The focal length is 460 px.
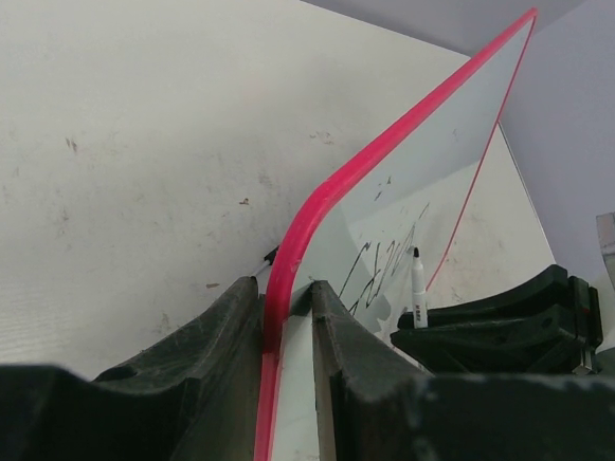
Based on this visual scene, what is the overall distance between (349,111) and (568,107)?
0.535 metres

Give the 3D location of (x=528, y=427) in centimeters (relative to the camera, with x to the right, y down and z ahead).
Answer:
(1.5, 1.3, 3.1)

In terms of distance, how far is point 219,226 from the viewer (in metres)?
0.408

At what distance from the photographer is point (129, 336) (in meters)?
0.327

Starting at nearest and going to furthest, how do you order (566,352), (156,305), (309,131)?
(566,352) → (156,305) → (309,131)

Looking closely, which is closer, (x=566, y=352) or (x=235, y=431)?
(x=235, y=431)

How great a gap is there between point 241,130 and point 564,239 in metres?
0.730

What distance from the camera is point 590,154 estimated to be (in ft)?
2.820

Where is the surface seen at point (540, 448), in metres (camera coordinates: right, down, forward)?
(0.015, 0.014, 0.030)

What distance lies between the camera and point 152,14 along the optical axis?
441 mm

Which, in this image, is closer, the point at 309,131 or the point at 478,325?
the point at 478,325

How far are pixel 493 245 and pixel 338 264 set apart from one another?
630mm

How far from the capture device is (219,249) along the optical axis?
401mm

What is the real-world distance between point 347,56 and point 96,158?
402mm

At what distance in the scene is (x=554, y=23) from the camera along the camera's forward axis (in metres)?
0.881

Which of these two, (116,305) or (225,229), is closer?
(116,305)

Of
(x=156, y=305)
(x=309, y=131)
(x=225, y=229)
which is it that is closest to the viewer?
(x=156, y=305)

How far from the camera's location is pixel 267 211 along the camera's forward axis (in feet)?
1.473

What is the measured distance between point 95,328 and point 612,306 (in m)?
0.329

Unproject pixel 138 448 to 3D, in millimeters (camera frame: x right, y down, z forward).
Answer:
(-18, 23, 48)

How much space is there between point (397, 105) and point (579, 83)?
0.432m

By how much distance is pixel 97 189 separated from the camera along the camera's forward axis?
0.349 m

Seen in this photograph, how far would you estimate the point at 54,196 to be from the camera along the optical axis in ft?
1.071
